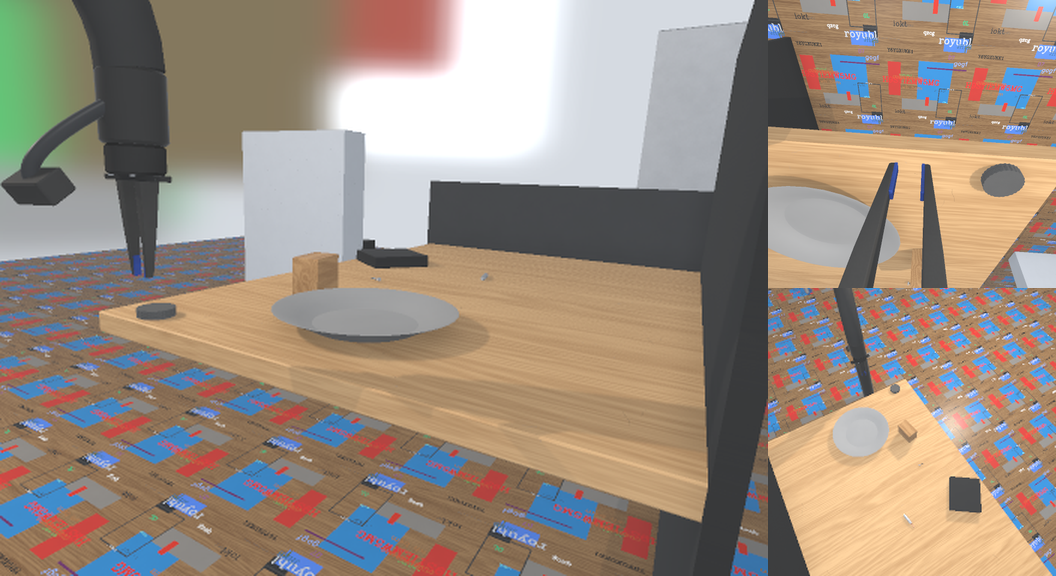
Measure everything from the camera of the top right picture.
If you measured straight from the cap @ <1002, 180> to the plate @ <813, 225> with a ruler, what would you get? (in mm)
about 312 millimetres
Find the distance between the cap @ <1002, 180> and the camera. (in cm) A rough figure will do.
about 22 centimetres
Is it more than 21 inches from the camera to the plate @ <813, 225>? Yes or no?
no
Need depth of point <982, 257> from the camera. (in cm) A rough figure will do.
about 38 centimetres
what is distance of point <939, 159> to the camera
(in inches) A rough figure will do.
about 9 inches
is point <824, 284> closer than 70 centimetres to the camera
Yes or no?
yes
